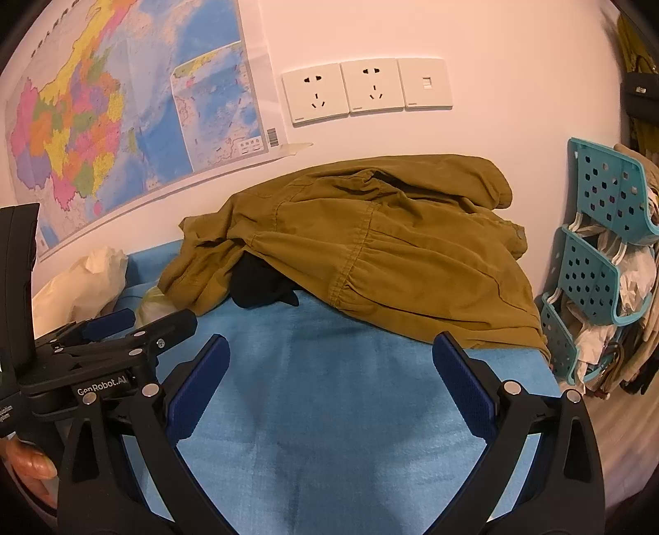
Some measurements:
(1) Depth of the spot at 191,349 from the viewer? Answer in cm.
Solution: Close to 25.4 centimeters.
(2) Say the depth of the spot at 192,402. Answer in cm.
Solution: Estimated at 6.8 centimeters.
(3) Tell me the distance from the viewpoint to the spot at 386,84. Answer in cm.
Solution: 28.2 centimeters or so.
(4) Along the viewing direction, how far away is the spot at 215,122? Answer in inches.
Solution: The spot at 215,122 sits about 12.0 inches away.
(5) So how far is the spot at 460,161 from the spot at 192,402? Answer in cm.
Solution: Looks like 40.2 centimeters.
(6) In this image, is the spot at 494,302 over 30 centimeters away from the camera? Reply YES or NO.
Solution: NO
